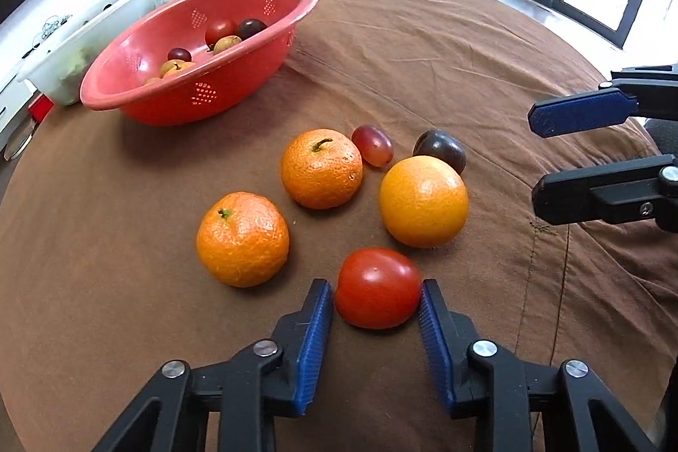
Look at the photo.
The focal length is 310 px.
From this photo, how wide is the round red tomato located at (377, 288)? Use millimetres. 31 mm
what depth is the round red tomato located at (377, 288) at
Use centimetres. 10.5 cm
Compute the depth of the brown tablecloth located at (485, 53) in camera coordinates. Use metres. 0.232 m
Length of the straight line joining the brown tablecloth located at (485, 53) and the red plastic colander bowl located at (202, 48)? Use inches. 10.3 in
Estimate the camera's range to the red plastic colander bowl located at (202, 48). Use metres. 0.237 m
